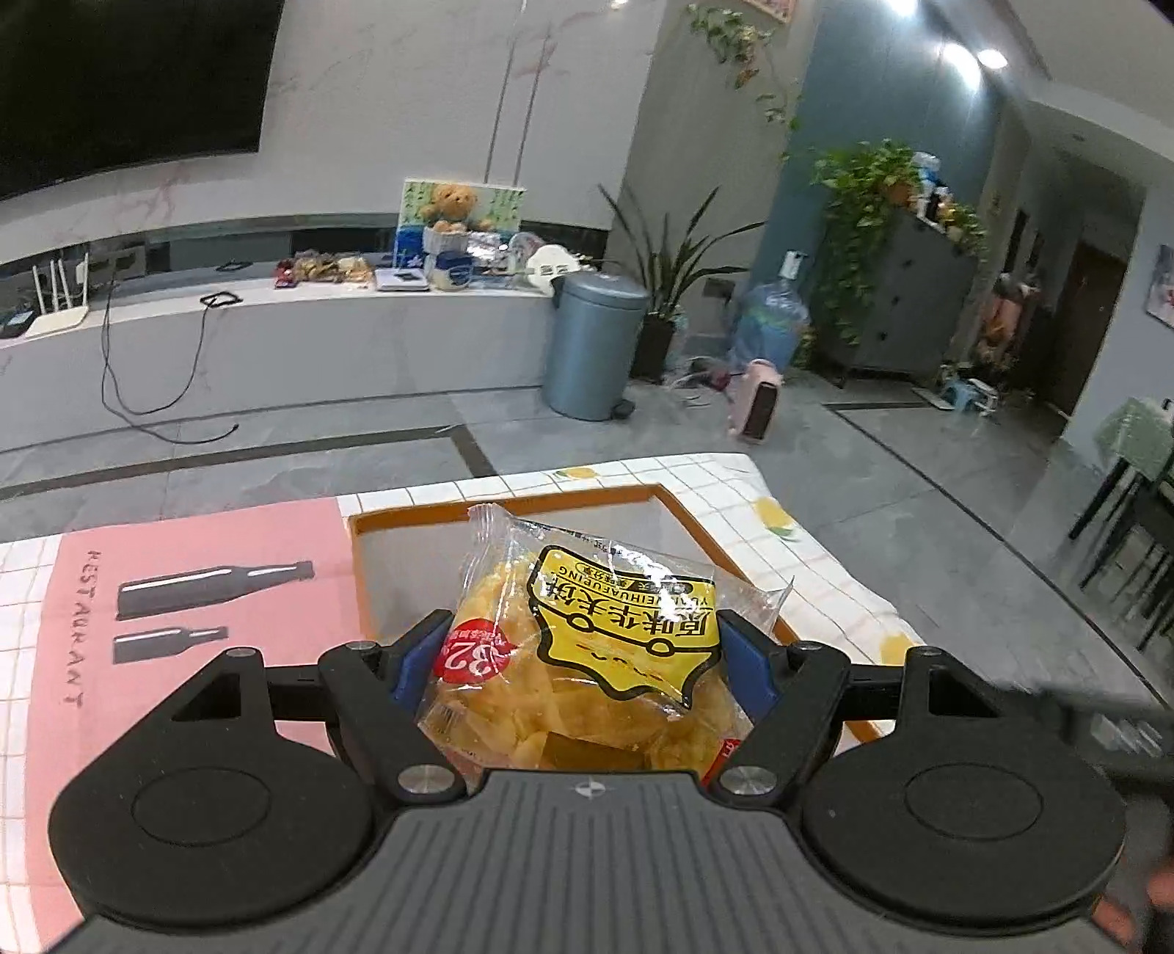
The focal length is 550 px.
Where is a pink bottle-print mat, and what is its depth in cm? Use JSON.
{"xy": [184, 588], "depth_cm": 32.3}
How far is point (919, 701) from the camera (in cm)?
7.0
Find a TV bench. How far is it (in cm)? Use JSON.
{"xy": [294, 331], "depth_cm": 119.2}
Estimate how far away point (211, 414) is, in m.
1.178
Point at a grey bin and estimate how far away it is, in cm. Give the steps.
Pixel: (593, 346)
Opposite edges: (581, 420), (603, 272)
Apparent span = √((603 − 581)² + (420 − 272)²) = 150 px
Physical span ≈ 42.6 cm
Depth = focal length × physical span / apparent span = 550 × 42.6 / 150 = 156.2 cm
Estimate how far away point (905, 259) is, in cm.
217.4
